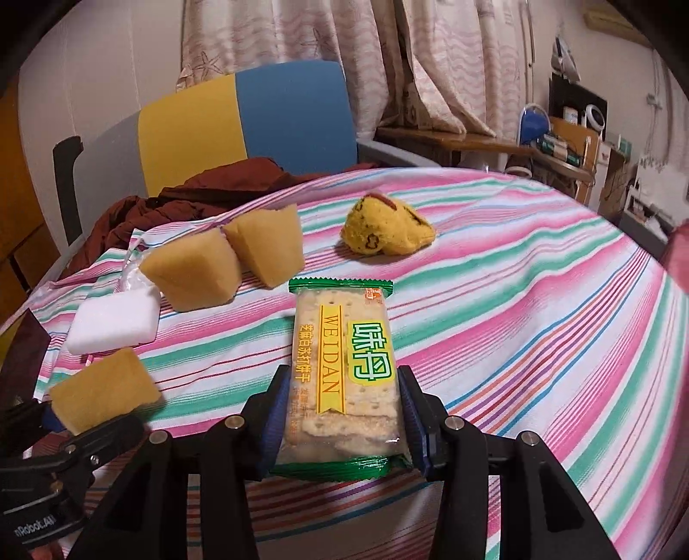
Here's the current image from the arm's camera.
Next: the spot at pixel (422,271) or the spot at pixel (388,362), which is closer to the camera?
The spot at pixel (388,362)
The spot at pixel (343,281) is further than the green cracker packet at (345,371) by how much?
Approximately 1.7 inches
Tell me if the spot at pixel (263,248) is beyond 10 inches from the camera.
Nope
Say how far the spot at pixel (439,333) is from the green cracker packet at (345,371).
Approximately 3.1 inches
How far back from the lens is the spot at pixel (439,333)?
Approximately 6.2 inches
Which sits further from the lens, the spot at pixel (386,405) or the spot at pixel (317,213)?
The spot at pixel (317,213)
